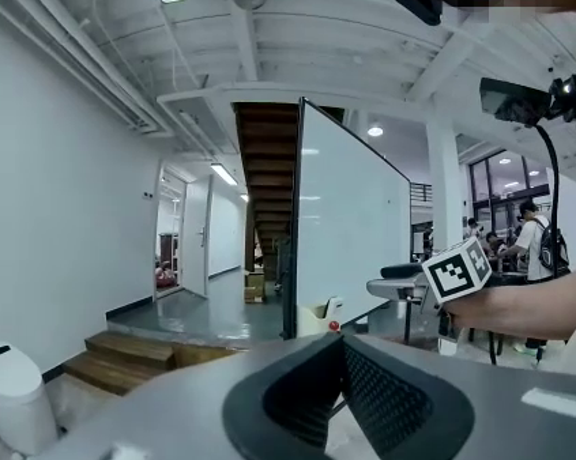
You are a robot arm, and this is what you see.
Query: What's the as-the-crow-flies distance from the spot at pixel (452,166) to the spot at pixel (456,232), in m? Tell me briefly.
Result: Just about 0.72 meters.
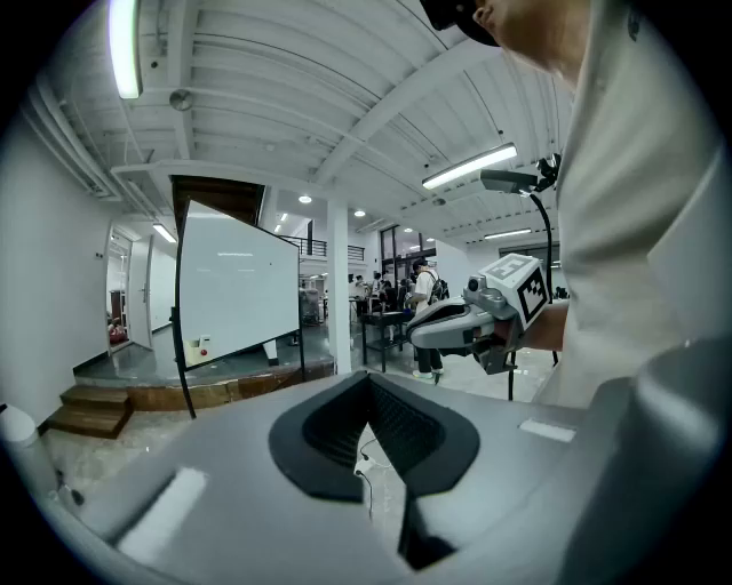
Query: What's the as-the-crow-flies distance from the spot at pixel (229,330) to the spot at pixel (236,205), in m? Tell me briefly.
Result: Just about 2.25 meters.
